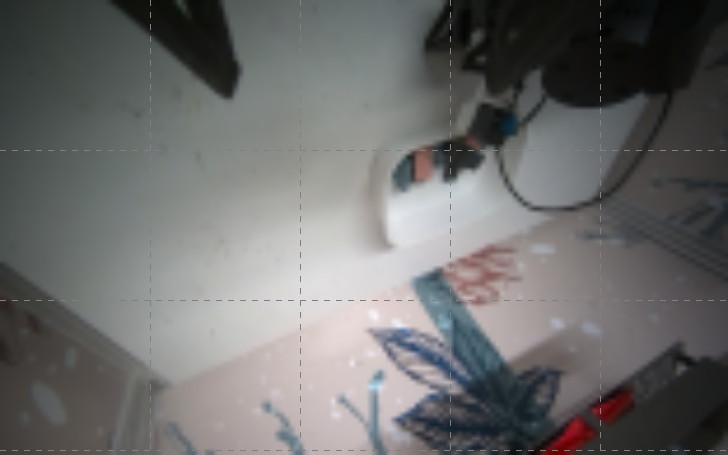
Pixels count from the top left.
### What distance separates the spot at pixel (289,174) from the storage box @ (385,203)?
13.2 cm

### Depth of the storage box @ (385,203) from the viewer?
34.4 cm

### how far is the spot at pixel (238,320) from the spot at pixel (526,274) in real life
65.5 cm

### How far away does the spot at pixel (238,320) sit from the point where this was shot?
45.0 cm

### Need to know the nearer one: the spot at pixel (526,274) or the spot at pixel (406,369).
The spot at pixel (406,369)

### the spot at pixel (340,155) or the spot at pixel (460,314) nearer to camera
The spot at pixel (340,155)

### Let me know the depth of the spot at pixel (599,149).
59.9 cm

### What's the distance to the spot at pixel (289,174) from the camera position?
33.9 cm

